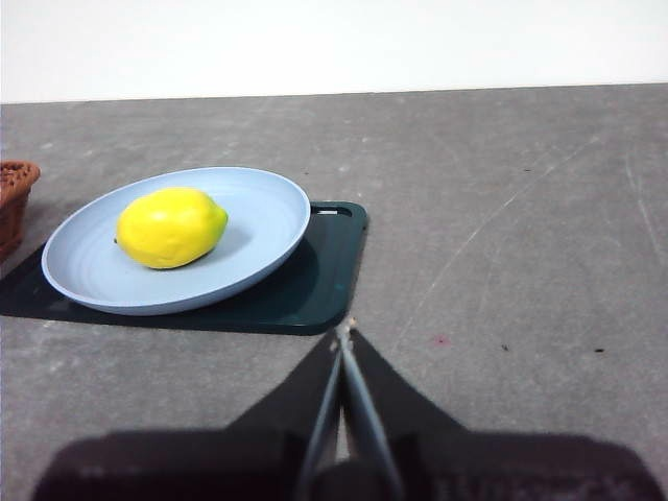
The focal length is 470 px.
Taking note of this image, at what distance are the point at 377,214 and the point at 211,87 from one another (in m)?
0.47

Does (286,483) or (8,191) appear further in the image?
(8,191)

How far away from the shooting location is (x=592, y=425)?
0.766 ft

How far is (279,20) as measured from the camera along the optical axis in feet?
2.26

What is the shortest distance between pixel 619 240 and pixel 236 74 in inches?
23.60

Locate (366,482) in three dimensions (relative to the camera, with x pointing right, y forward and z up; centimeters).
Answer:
(0.5, 9.1, -4.5)

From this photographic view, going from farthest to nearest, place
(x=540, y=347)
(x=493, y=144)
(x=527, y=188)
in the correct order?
(x=493, y=144)
(x=527, y=188)
(x=540, y=347)

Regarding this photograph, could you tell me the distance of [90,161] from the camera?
568 millimetres

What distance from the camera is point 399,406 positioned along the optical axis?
0.285ft

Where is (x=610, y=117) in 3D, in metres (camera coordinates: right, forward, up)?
(0.326, 0.576, 0.160)

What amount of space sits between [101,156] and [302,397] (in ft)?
1.93

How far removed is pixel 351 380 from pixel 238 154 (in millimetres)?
489

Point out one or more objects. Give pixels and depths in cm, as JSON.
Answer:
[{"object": "yellow lemon", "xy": [172, 228], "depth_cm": 32.8}, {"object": "flat black tray", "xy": [324, 277], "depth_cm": 34.0}, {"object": "light-blue plate", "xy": [270, 225], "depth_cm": 38.7}]

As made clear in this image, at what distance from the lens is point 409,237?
0.39m

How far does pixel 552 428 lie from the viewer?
23.4 cm

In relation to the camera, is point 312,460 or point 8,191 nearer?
point 312,460

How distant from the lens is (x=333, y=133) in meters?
0.60

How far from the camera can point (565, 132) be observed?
21.51 inches
